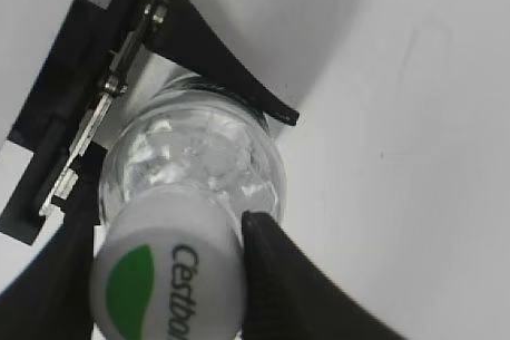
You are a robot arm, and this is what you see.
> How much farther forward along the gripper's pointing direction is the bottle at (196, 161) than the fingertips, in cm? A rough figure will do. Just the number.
4
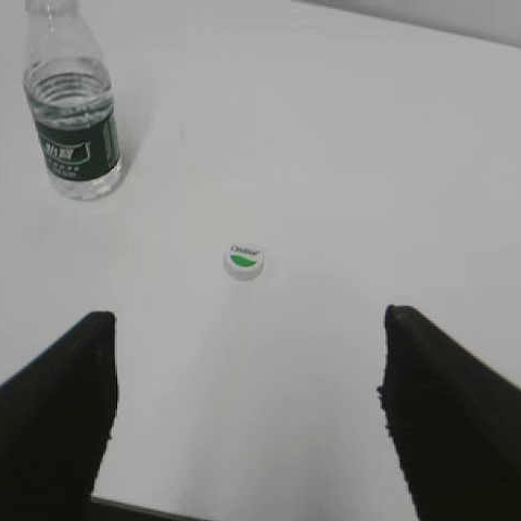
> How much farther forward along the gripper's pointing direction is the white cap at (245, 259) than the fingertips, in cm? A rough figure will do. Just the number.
28
